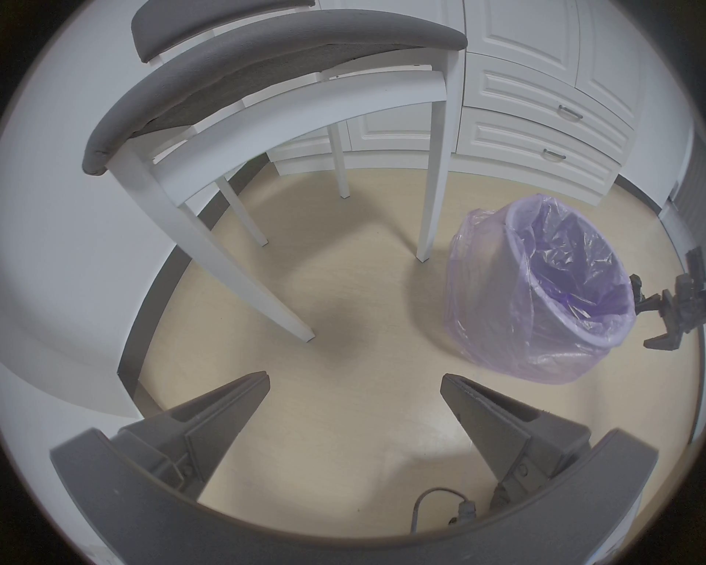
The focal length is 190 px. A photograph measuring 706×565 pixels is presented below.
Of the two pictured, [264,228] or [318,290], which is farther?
[264,228]

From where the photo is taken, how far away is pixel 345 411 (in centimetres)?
31.9

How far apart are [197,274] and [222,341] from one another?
1.108 ft

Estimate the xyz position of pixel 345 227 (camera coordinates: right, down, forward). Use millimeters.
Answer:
(-19, -167, 564)

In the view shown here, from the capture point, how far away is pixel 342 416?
0.314 metres

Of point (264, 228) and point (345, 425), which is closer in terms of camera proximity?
point (345, 425)

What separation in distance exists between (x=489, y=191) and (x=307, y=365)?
0.807 meters

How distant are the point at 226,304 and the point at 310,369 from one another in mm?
331

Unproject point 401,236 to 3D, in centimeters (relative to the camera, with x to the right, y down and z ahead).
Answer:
(13.8, -12.9, 51.1)

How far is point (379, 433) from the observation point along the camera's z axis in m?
0.288

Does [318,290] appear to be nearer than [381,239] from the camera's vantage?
Yes

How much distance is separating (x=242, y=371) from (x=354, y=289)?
332 mm

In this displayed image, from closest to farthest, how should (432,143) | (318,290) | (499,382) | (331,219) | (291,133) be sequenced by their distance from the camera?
(291,133) < (432,143) < (499,382) < (318,290) < (331,219)

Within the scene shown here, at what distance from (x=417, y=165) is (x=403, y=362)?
729 mm

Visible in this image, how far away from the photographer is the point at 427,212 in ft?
1.109

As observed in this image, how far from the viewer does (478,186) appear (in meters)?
0.584

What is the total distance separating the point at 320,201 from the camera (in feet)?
2.170

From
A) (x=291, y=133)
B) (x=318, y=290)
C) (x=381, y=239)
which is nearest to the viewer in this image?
(x=291, y=133)

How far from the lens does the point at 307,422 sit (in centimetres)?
31.6

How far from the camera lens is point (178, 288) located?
579mm

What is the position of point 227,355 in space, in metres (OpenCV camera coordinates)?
(-0.317, 0.185, 0.413)

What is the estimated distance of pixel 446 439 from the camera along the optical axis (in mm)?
260

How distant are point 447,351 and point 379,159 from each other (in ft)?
2.398
